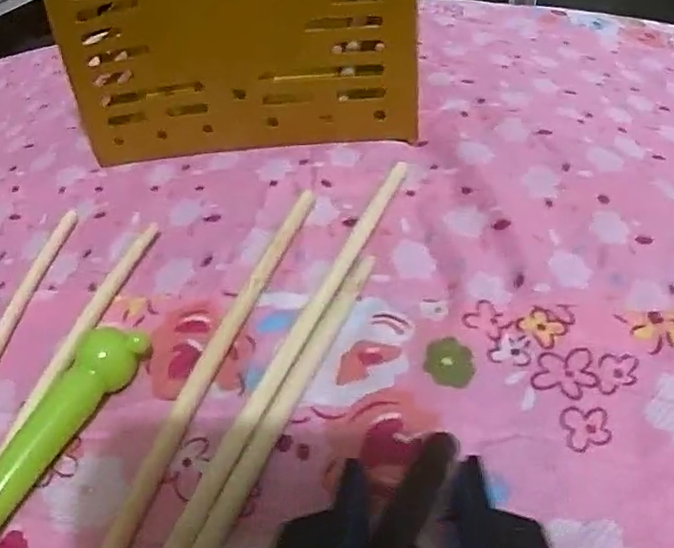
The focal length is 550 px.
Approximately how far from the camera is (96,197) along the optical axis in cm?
22.3

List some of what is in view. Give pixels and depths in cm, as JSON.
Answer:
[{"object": "green-handled spoon", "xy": [52, 432], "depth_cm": 13.2}, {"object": "dark slim handle", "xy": [417, 503], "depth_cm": 11.3}]

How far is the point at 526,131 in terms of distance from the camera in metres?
0.223

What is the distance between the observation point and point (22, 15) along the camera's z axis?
33.46 inches

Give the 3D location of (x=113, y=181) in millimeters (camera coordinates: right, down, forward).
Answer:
(-101, -43, 230)

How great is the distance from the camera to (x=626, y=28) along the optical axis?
32.1cm

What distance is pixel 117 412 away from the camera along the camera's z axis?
14.4 centimetres

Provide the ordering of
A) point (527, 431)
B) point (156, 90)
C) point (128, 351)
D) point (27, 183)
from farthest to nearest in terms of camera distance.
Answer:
point (27, 183) → point (156, 90) → point (128, 351) → point (527, 431)

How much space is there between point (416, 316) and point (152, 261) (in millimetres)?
95

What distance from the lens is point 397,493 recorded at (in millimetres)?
117

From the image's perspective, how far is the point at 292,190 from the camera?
0.205 m

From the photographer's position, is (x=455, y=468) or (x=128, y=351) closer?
(x=455, y=468)

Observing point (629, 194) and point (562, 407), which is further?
point (629, 194)

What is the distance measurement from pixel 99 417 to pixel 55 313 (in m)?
0.052

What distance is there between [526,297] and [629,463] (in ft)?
0.195

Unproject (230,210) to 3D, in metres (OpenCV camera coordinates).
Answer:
(-0.040, -0.024, 0.201)

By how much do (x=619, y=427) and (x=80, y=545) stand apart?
14.3cm

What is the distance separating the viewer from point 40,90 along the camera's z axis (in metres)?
0.333
